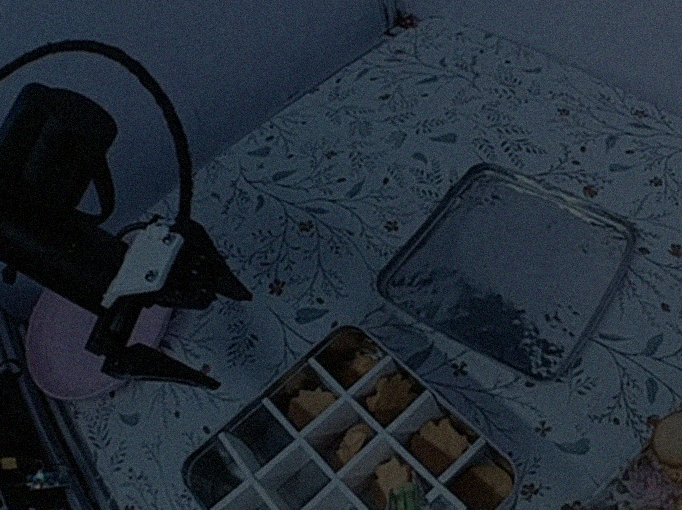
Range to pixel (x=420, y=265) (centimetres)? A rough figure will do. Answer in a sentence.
In this image, the depth of pixel (x=420, y=265) is roughly 48cm.
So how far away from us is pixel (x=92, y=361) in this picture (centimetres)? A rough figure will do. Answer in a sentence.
Pixel (x=92, y=361) is at a depth of 51cm.
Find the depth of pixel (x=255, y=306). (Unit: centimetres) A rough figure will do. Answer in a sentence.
The picture puts pixel (x=255, y=306) at a depth of 50cm.
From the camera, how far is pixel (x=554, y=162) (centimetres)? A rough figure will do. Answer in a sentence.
The camera sees pixel (x=554, y=162) at a depth of 52cm.
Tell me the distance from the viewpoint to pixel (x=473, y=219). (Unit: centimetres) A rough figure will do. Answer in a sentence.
From the lens, pixel (x=473, y=219) is about 50cm away.
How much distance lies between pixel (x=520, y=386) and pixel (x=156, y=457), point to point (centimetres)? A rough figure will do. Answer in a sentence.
Pixel (x=156, y=457) lies at a distance from pixel (x=520, y=386) of about 32cm.
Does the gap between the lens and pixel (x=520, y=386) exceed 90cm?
no
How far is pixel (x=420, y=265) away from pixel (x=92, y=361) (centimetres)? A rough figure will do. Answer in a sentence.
The real-world distance between pixel (x=420, y=265) and pixel (x=92, y=361) is approximately 35cm.
